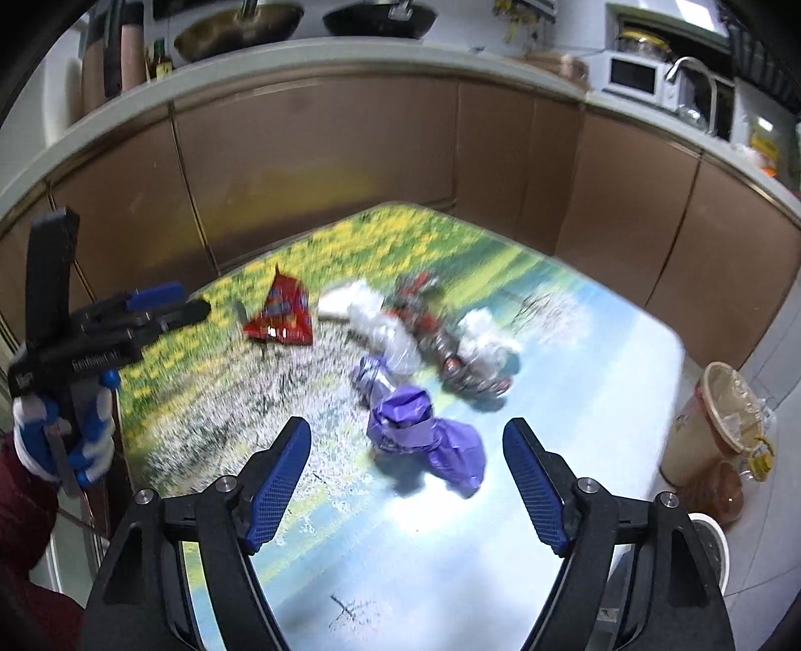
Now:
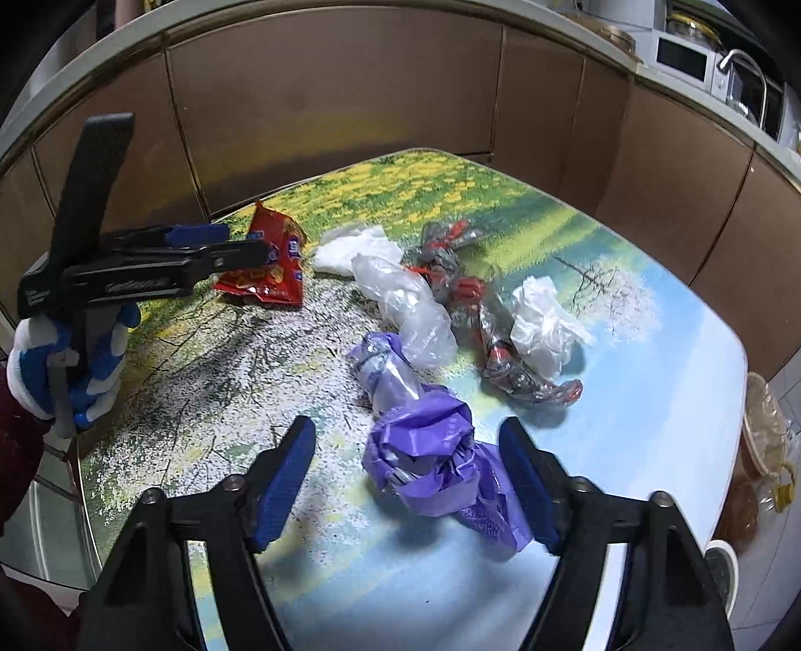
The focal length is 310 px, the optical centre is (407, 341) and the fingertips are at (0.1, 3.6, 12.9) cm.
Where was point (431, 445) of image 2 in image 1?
[407, 414]
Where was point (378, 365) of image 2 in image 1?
[371, 376]
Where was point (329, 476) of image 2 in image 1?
[344, 452]
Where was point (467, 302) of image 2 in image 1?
[428, 332]
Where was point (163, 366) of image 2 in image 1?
[205, 391]
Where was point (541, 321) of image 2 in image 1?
[478, 339]
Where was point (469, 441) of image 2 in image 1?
[431, 413]
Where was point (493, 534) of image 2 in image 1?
[457, 478]
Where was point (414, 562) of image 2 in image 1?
[405, 502]
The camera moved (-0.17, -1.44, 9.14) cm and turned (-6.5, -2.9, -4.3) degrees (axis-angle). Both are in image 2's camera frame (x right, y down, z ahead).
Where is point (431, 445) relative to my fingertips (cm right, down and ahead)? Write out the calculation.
In image 1: (407, 414)
Lens distortion: small
Without the rotation = (407, 414) rotated by (6.5, 2.9, 4.3) degrees = (418, 378)
Shift in y = 378 - 445 = -67 px
Pixels from centre = 378 - 341 = 37 px
Depth = (focal length * move down - pixels from centre * move ahead) / shift = (310 * (-1.44) - 37 * 9.14) / (-67) = (-446.4 - 338.18) / (-67) = -784.58 / (-67) = 11.7 cm
Right of the camera ≈ 1.0 cm
Down from the camera ≈ 4.1 cm
From the fingertips = (right, down, depth) - fingertips = (1.0, 4.1, 11.7) - (0.1, 3.6, 12.9) = (0.9, 0.5, -1.2) cm
Between the fingers? yes
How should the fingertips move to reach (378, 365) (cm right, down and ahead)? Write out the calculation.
In image 1: (371, 376)
Lens distortion: small
Without the rotation = (371, 376) rotated by (6.5, 2.9, 4.3) degrees = (386, 338)
Shift in y = 338 - 365 = -27 px
Pixels from centre = 338 - 341 = -3 px
Depth = (focal length * move down - pixels from centre * move ahead) / shift = (310 * (-1.44) - (-3) * 9.14) / (-27) = (-446.4 - (-27.42)) / (-27) = -418.98 / (-27) = 15.5 cm
Right of the camera = (x - centre x) * depth / focal length = (378 - 407) * 15.5 / 310 = -1.4 cm
Down from the camera = (y - centre y) * depth / focal length = (365 - 341) * 15.5 / 310 = 1.2 cm
From the fingertips = (right, down, depth) - fingertips = (-1.4, 1.2, 15.5) - (0.1, 3.6, 12.9) = (-1.5, -2.4, 2.6) cm
Between the fingers? no
